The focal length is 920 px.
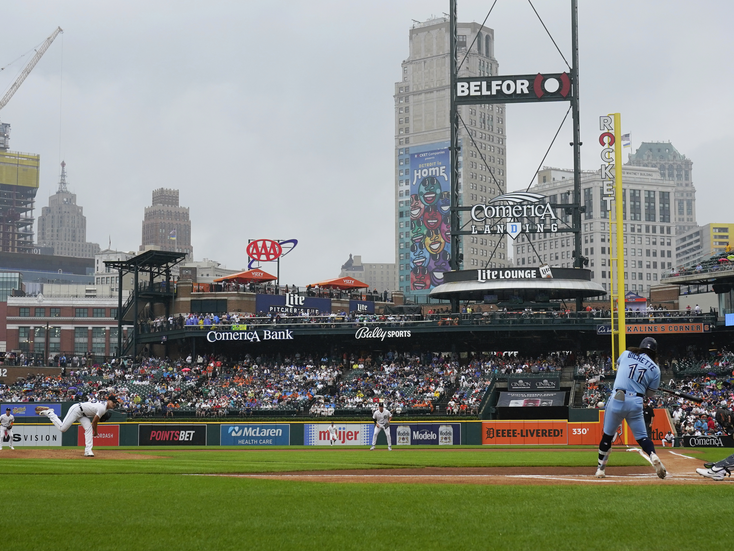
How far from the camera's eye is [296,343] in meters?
65.9

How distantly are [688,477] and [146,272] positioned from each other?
6195 cm

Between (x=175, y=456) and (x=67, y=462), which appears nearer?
(x=67, y=462)

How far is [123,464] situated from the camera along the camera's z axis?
21143mm

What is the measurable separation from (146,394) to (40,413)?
34.7 meters

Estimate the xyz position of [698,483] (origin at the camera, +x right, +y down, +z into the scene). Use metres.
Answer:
(4.41, 2.78, 12.22)

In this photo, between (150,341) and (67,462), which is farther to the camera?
(150,341)

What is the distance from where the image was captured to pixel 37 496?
11.6 metres

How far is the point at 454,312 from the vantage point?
61344mm

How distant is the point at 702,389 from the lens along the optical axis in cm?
4834

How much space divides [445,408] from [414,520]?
41.1m

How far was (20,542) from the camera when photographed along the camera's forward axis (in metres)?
8.11

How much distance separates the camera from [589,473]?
18.1 meters

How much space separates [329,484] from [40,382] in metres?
51.6

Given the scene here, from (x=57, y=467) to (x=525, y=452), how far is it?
55.3 ft

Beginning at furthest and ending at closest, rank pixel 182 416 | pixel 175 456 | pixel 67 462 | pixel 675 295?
pixel 675 295
pixel 182 416
pixel 175 456
pixel 67 462

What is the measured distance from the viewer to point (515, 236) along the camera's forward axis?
60.4 meters

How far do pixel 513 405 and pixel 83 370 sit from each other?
31173mm

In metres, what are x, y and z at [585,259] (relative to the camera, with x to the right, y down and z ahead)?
(14.81, -1.07, 62.11)

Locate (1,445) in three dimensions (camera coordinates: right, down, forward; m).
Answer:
(-14.22, 6.59, 35.49)

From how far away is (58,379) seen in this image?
60.6 meters

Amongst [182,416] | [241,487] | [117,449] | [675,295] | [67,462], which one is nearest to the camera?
[241,487]

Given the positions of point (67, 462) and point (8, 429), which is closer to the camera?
point (67, 462)
